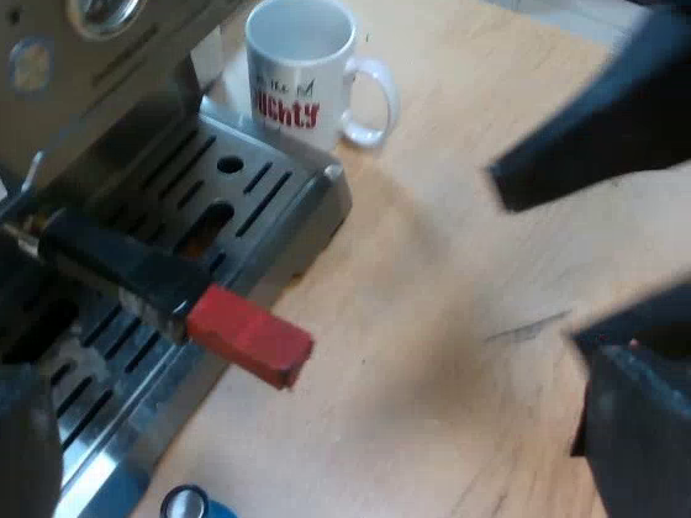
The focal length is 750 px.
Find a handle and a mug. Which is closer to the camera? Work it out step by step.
Handle: at (124, 265), depth ≈ 29.3 cm
Mug: at (299, 68), depth ≈ 52.2 cm
Comparison: 29.3 < 52.2
Closer: handle
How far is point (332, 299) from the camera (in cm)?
51.6
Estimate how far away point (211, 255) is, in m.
0.47
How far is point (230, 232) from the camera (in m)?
0.48
